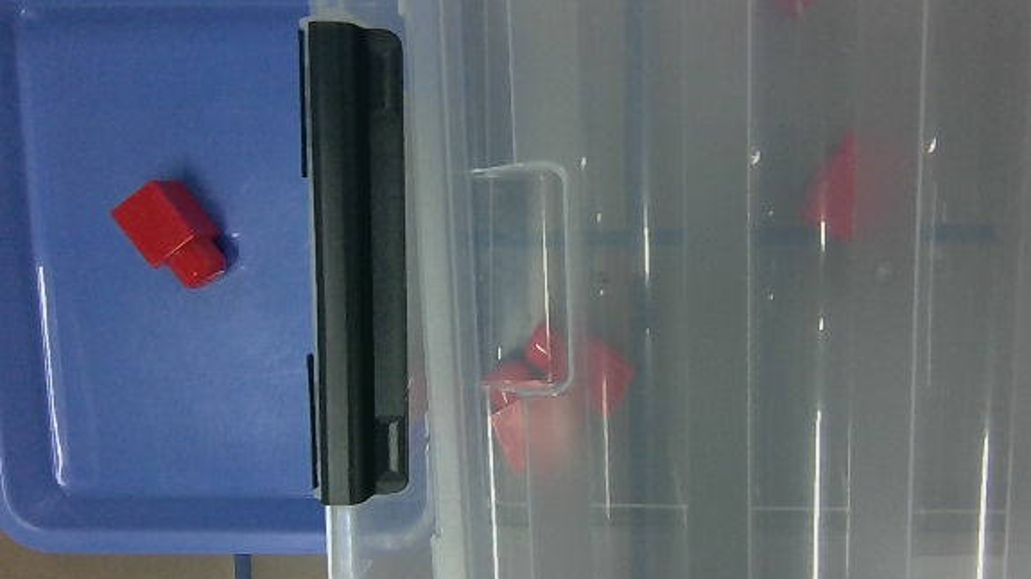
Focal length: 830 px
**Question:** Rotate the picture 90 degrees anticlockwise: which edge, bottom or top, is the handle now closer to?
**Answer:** bottom

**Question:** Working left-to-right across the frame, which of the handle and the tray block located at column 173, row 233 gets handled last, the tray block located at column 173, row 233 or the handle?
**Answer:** the handle

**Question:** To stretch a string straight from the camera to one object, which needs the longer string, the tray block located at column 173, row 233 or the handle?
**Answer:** the tray block

